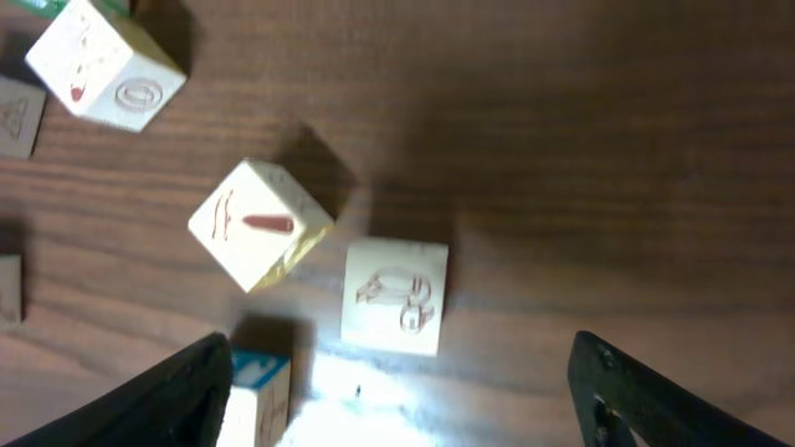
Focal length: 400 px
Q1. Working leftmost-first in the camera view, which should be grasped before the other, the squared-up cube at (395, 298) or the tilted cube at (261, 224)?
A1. the tilted cube

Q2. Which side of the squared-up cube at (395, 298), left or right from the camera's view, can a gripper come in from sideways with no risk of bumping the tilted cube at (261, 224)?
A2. right

